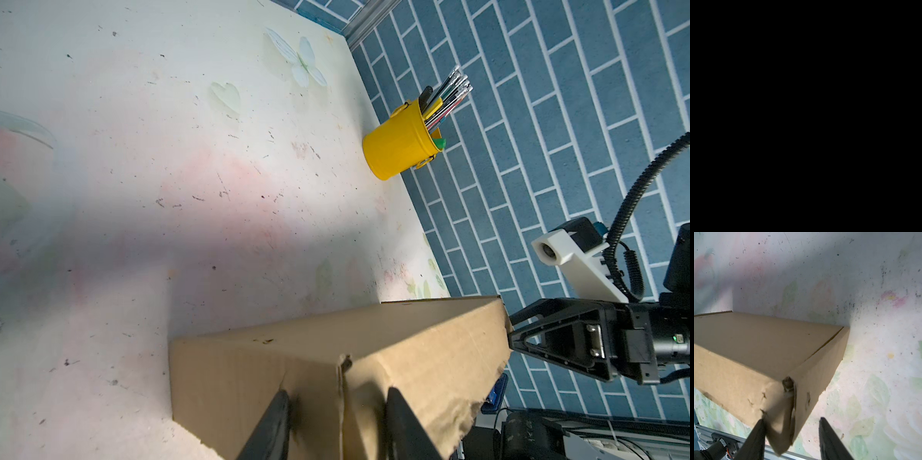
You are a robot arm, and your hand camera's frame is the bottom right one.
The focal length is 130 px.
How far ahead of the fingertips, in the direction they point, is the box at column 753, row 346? 45 mm
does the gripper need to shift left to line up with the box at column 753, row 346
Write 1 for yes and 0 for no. 1
